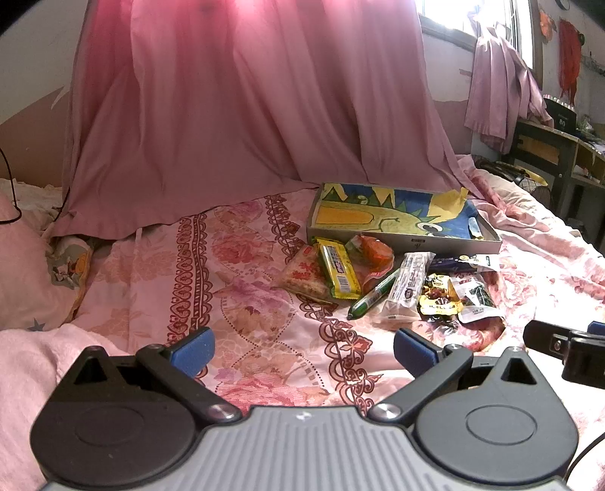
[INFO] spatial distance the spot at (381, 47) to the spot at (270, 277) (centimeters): 75
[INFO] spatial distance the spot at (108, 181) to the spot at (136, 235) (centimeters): 19
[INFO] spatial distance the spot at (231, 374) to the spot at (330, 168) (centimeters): 64
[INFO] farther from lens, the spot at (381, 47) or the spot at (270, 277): spot at (381, 47)
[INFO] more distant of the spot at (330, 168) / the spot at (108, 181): spot at (330, 168)
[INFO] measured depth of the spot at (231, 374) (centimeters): 27
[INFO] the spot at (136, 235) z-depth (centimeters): 45
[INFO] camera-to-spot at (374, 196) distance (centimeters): 64
